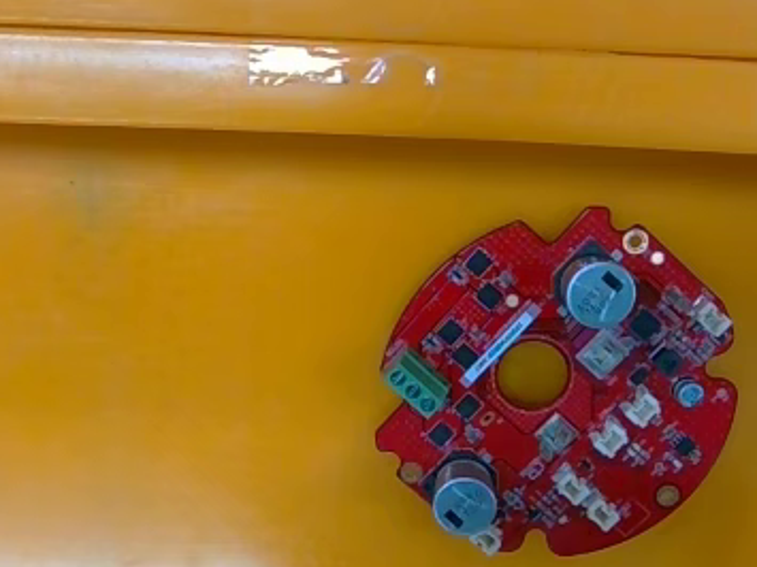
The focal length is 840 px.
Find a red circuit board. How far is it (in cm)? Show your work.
Pixel: (659, 467)
Edges: (423, 287), (702, 479)
Apparent size = √((702 − 423)² + (479 − 287)²) = 339 px
True size ≈ 9.0 cm
Depth = focal length × true size ÷ apparent size = 840 × 9.0 ÷ 339 = 22.3 cm
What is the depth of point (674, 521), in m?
0.246
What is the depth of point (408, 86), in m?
0.139
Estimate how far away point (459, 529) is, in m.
0.214
